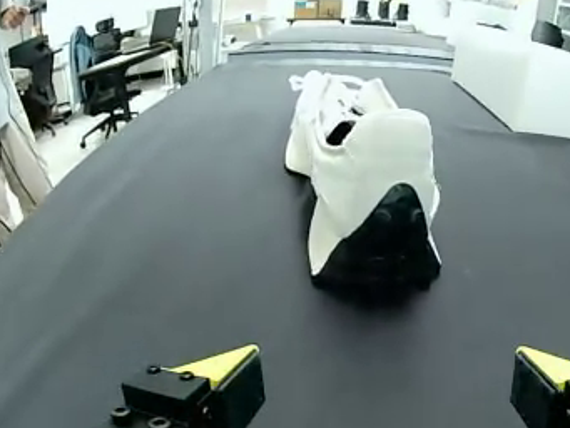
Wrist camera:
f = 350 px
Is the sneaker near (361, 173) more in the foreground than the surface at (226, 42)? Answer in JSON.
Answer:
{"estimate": true}
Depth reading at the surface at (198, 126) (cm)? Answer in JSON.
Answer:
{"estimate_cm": 53.6}
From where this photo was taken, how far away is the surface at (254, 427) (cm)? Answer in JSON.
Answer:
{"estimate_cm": 15.7}
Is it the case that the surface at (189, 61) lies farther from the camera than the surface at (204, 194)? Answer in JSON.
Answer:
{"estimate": true}
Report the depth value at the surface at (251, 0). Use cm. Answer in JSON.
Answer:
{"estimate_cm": 392.9}
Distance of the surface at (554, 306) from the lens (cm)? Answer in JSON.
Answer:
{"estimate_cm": 18.6}
